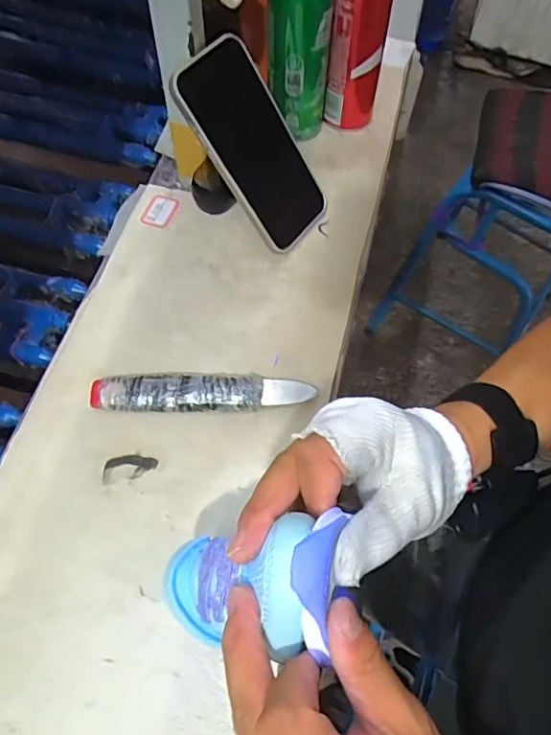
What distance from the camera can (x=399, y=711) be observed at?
220mm

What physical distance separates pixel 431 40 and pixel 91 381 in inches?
71.55

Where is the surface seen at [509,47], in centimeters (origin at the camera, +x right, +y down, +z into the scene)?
(75.1, -102.6, 168.8)

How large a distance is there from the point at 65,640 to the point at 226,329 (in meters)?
0.25

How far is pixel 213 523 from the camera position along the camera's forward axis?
1.227 ft

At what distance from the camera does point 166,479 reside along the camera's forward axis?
15.38 inches

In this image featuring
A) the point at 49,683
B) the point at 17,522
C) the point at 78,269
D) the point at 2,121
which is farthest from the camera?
the point at 2,121

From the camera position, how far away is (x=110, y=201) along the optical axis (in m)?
0.59

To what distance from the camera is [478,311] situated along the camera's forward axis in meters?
1.31

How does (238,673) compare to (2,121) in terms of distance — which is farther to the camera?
(2,121)

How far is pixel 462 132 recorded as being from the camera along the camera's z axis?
160.3 centimetres

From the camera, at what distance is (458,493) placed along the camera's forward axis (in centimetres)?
30.5

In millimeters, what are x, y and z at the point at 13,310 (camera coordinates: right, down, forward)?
(-250, -55, 531)

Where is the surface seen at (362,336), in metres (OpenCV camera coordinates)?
(0.212, -0.074, 1.280)

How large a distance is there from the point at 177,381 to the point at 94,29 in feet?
1.94

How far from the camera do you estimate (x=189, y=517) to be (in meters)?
0.38

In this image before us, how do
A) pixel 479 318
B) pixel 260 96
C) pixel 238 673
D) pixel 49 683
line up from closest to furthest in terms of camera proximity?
pixel 238 673
pixel 49 683
pixel 260 96
pixel 479 318

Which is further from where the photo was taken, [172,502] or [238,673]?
[172,502]

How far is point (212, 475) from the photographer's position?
392mm

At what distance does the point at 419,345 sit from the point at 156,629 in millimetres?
1038

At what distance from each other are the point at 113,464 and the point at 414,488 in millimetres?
225

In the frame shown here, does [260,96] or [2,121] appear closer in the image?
[260,96]

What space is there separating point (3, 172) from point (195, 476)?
0.45 metres
